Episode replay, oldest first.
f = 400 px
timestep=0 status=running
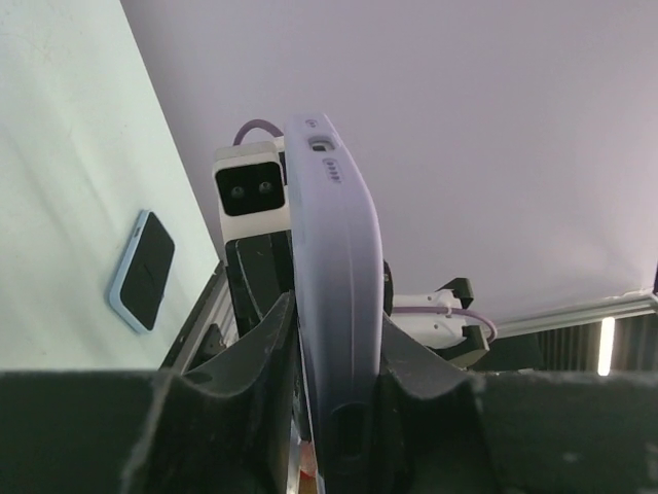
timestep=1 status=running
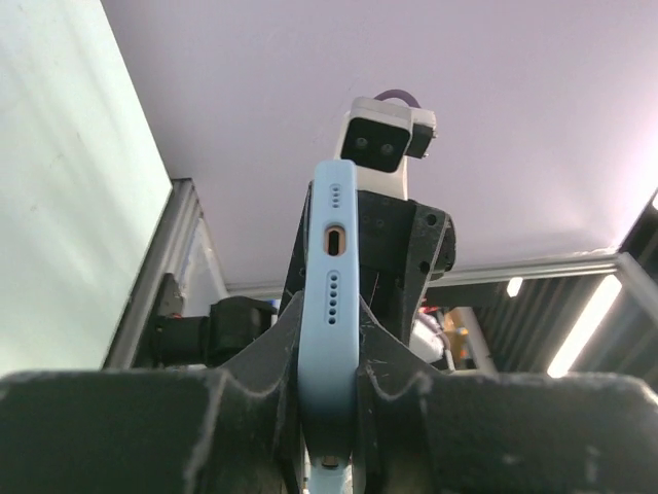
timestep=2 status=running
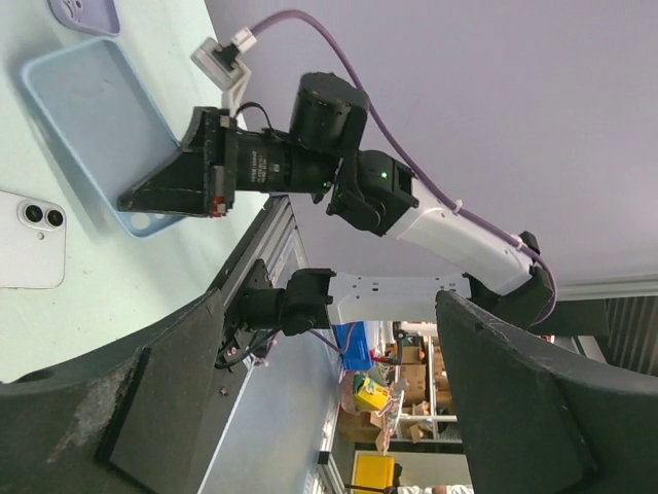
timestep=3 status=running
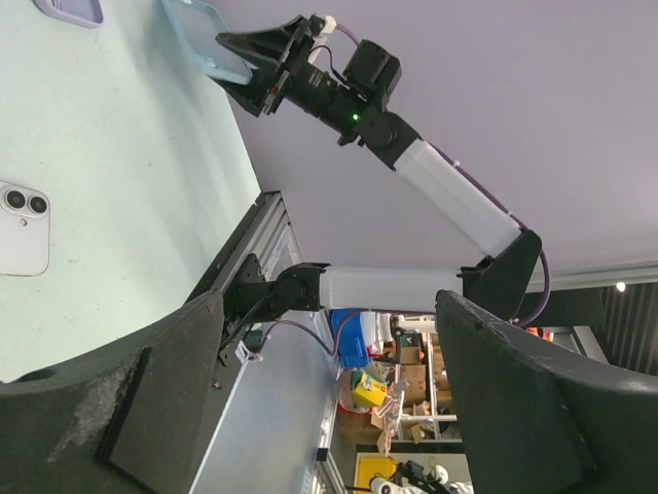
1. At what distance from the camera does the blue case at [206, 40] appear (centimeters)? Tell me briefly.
Depth: 54 cm.
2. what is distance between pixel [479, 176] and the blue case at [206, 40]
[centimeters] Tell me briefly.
Close to 54 cm.
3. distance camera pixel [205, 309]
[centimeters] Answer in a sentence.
I'd estimate 13 cm.
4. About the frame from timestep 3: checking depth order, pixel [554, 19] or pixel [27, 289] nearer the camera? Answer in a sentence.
Pretty sure it's pixel [27, 289].
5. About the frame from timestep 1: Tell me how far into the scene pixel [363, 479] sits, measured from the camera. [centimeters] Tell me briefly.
7 cm.
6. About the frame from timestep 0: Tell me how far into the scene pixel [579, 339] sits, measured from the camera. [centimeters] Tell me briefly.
Depth: 363 cm.
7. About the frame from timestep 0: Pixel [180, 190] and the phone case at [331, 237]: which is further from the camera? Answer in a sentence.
Pixel [180, 190], it's more distant.
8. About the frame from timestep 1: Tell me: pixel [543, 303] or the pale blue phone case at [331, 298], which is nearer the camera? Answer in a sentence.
The pale blue phone case at [331, 298] is nearer the lens.
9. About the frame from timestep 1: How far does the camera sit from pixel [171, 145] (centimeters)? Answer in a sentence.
Pixel [171, 145] sits about 67 cm away.
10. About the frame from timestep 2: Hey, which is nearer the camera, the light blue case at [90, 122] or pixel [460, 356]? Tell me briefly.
Pixel [460, 356], I think.
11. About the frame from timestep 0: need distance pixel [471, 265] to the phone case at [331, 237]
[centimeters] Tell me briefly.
Around 88 cm, point to point.
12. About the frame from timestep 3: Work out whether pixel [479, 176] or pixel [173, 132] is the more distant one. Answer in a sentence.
The farther one is pixel [479, 176].
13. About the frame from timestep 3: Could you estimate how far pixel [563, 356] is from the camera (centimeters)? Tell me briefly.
Depth: 8 cm.
